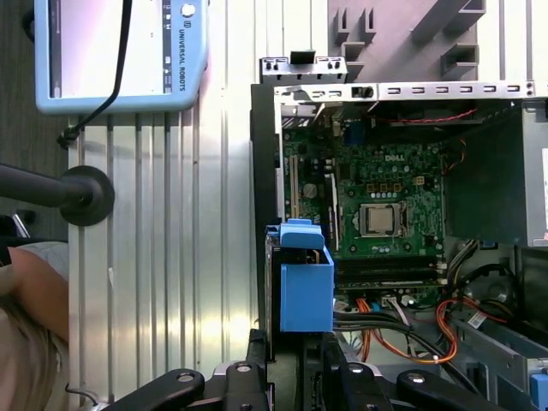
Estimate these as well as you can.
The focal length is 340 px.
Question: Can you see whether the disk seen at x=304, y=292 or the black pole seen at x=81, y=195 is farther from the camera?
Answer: The black pole.

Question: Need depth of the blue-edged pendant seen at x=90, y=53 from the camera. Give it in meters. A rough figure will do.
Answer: 0.45 meters.

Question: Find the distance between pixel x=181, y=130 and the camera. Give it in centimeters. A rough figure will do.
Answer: 47 centimeters.

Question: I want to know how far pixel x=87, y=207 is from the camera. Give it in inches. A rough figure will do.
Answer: 18 inches.

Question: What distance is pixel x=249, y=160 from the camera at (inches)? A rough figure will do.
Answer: 19 inches.

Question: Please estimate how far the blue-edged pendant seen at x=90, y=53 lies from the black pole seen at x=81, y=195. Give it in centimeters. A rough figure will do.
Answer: 19 centimeters.

